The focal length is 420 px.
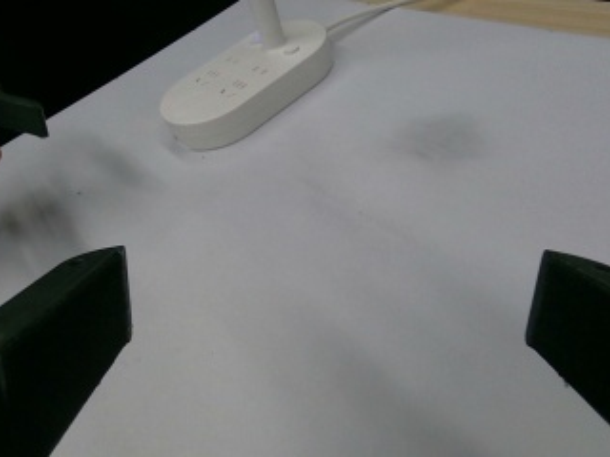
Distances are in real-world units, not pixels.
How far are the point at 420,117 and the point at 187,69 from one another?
0.296 metres

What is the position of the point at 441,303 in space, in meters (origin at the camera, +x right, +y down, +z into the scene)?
(0.071, 0.039, 0.219)

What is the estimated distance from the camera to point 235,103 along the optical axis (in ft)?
1.127

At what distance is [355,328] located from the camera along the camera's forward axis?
22.1 cm

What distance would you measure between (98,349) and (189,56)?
0.501 metres

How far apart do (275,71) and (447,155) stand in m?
0.169

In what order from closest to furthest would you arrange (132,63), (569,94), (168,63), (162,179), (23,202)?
(569,94) < (162,179) < (23,202) < (168,63) < (132,63)

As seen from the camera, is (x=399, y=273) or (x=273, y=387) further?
(x=399, y=273)

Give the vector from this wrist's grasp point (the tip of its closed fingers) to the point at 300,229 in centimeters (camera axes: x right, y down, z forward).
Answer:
(-0.7, -0.6, 16.4)

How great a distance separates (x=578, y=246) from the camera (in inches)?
8.73

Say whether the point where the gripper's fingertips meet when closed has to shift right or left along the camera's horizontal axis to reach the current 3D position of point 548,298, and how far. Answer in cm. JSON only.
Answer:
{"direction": "right", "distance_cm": 4.7}

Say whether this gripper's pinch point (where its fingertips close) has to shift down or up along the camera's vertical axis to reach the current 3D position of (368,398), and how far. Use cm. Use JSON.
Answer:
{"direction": "down", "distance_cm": 7.4}

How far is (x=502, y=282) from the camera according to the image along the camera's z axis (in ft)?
0.717

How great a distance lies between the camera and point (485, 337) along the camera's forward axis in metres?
0.202

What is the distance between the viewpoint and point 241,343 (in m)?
0.232

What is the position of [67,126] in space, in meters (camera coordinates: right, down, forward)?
(-0.276, -0.119, 0.467)

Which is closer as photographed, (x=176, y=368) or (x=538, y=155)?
(x=176, y=368)

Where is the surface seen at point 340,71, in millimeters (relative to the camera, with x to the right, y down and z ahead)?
(33, -149, 395)

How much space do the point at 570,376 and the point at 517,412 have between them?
114mm

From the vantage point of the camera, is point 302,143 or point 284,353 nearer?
point 284,353

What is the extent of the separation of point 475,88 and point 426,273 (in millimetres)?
176

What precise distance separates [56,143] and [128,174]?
0.477 ft

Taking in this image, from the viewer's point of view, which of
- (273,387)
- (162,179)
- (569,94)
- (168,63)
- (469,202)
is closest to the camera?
(273,387)

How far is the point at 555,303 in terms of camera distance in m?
0.086

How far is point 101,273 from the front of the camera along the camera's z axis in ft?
0.266

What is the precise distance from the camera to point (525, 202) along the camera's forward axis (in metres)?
0.247

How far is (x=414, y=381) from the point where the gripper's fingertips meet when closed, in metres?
0.117
